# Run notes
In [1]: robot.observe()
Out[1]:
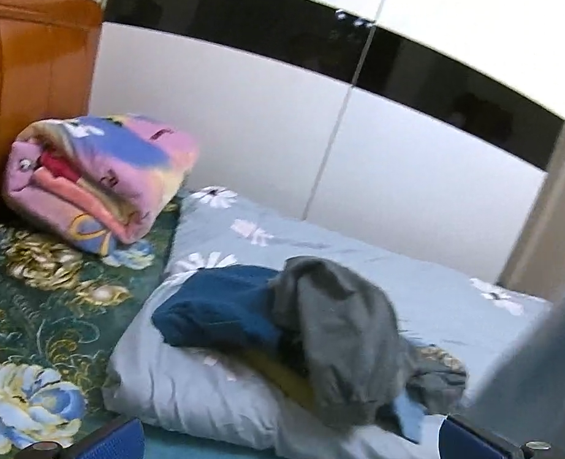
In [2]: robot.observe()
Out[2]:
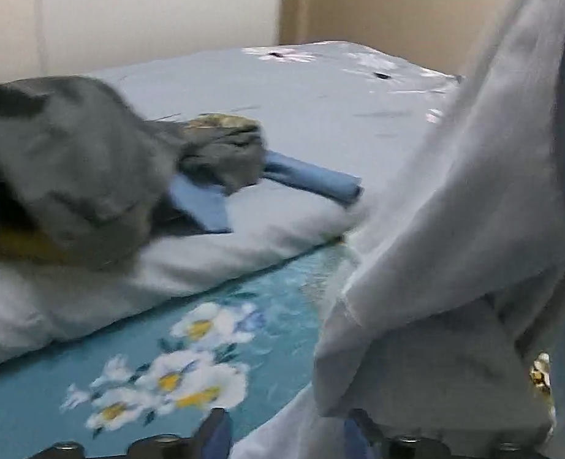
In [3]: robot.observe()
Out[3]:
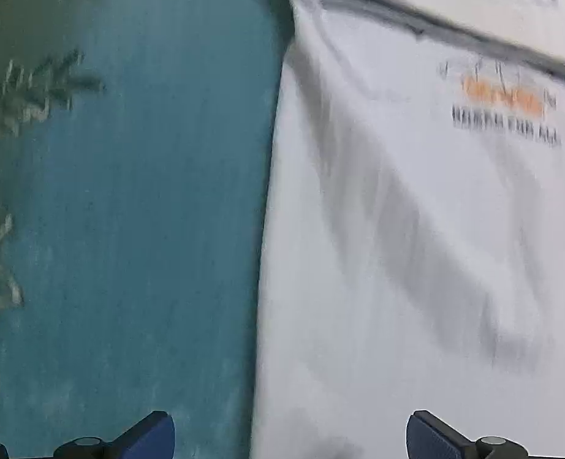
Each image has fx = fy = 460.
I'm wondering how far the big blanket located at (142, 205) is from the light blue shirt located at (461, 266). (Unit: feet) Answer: 0.5
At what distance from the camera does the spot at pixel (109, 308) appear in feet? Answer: 0.6
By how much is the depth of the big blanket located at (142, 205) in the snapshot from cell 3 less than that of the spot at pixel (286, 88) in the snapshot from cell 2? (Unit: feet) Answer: 2.9
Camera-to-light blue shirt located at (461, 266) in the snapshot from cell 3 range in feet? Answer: 0.7
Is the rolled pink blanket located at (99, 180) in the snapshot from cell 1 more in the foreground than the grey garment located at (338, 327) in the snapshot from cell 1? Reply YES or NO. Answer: NO
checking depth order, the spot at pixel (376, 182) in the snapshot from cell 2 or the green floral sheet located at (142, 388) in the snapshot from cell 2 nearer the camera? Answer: green floral sheet located at (142, 388) in the snapshot from cell 2
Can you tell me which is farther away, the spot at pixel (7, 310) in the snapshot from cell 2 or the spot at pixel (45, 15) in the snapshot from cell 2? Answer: spot at pixel (45, 15) in the snapshot from cell 2
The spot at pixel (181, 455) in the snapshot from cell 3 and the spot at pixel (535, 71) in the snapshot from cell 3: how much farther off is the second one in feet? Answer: 0.5
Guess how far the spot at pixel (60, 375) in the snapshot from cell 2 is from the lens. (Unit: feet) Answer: 1.4
